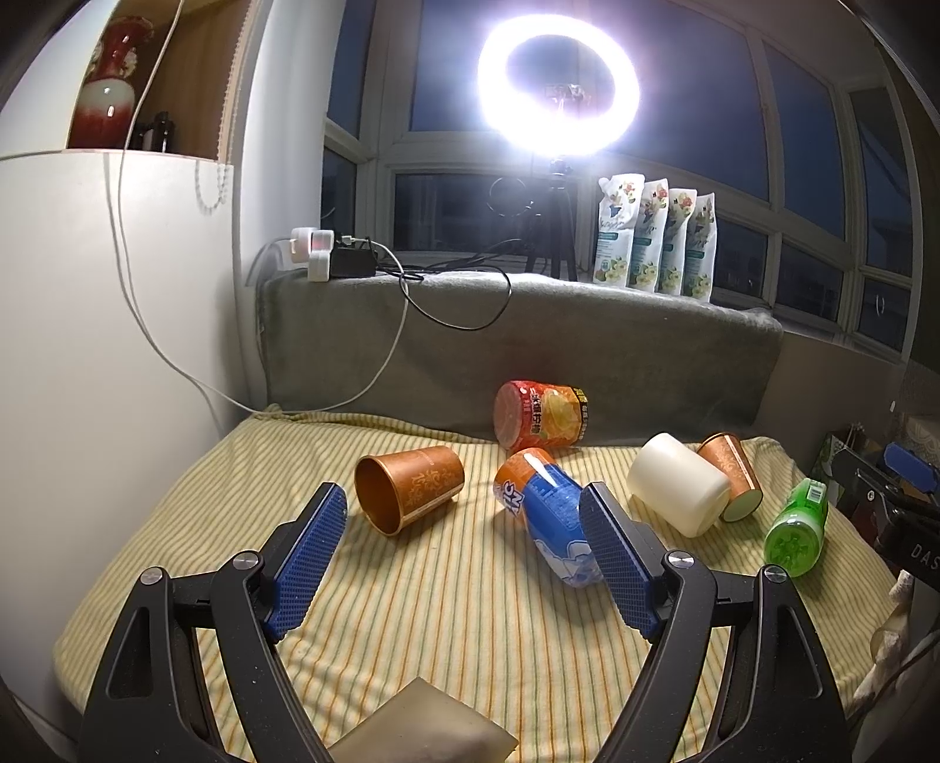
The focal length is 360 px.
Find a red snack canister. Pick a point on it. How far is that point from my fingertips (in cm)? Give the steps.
Where the fingertips would meet: at (462, 484), depth: about 13.1 cm
Red snack canister: at (533, 414), depth: about 39.9 cm
Forward = object depth - fingertip depth = 39.9 - 13.1 = 26.8 cm
Right of the fingertips: about 7.9 cm
Down from the fingertips: about -0.8 cm
Straight-line distance = sqrt(forward^2 + right^2 + down^2) = sqrt(26.8^2 + 7.9^2 + (-0.8)^2) = 28.0 cm
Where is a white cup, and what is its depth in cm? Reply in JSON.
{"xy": [670, 478], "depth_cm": 29.2}
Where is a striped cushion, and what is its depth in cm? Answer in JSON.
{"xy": [455, 602], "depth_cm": 23.7}
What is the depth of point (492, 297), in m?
0.447
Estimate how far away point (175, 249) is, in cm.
32.2
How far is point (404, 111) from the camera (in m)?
0.950
